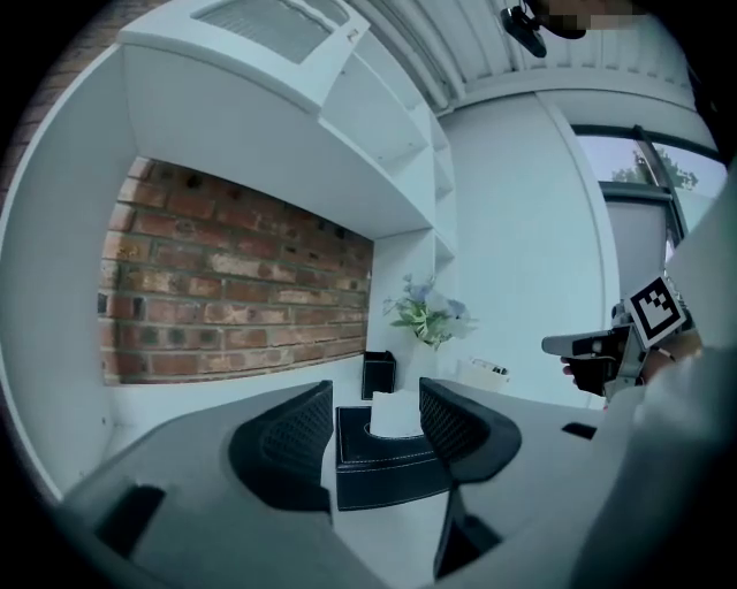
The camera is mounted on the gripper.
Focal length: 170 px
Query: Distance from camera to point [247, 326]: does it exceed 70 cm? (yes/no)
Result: no
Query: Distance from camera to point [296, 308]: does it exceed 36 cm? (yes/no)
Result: yes
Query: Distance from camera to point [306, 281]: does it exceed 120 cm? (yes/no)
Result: no
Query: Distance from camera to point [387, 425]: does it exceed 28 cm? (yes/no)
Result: no
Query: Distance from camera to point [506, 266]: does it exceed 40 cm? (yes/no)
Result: yes
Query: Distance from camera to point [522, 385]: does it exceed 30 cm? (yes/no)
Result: yes
